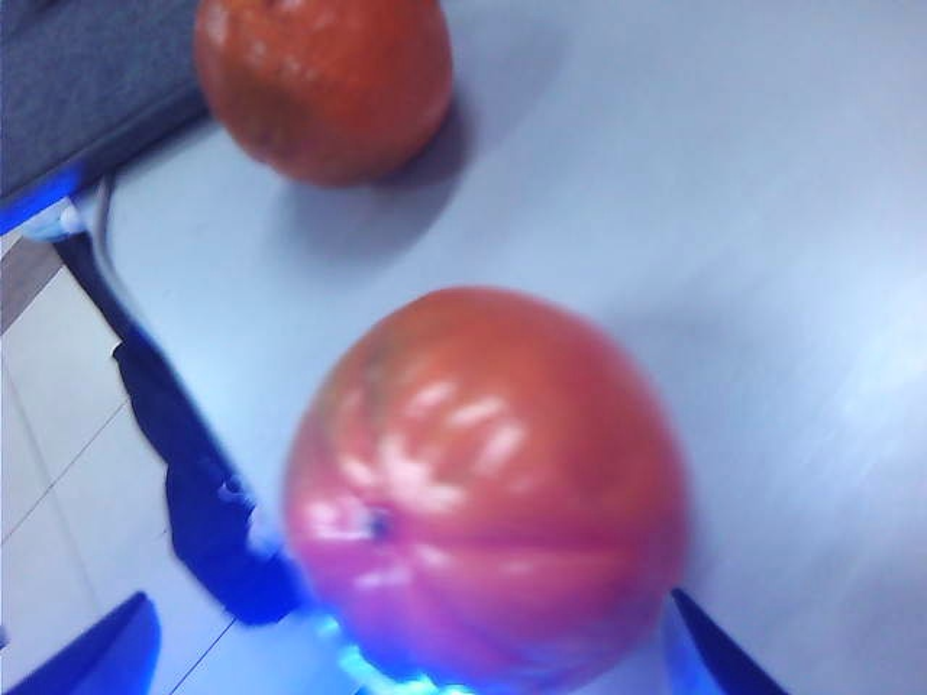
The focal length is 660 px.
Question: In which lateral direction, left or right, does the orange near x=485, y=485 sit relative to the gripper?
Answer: right

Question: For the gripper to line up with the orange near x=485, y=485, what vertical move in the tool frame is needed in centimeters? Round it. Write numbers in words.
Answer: up by one centimetre

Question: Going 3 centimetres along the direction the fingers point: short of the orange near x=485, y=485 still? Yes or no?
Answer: no

